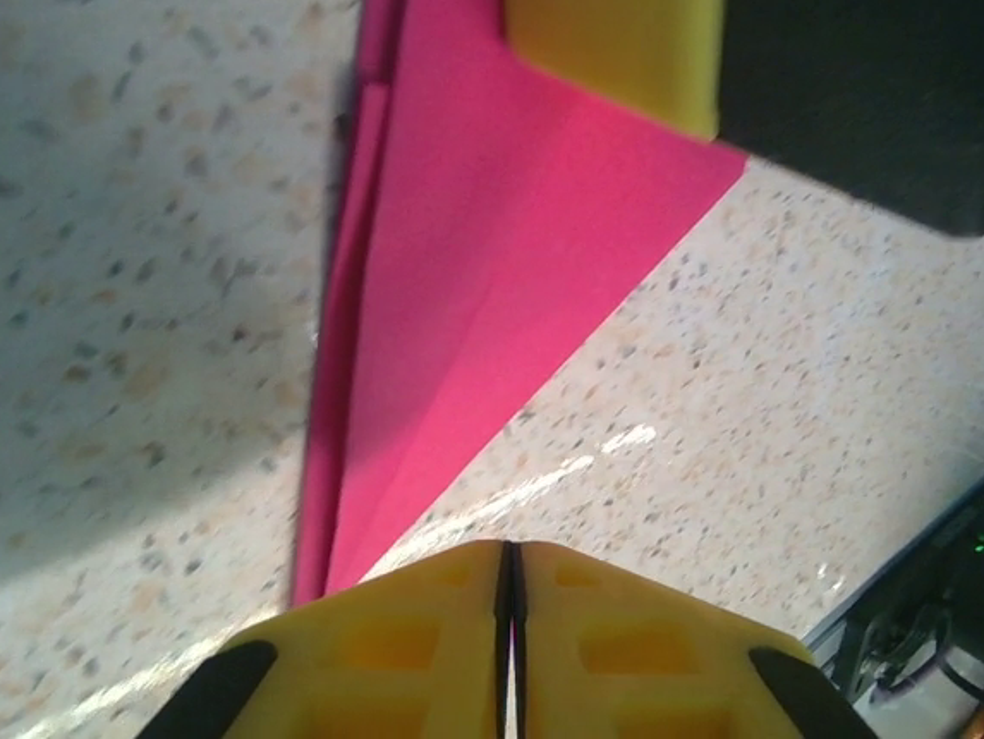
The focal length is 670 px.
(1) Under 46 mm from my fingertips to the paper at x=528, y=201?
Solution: no
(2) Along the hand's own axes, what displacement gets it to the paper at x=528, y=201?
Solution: right: 2 mm, then up: 39 mm, then forward: 47 mm
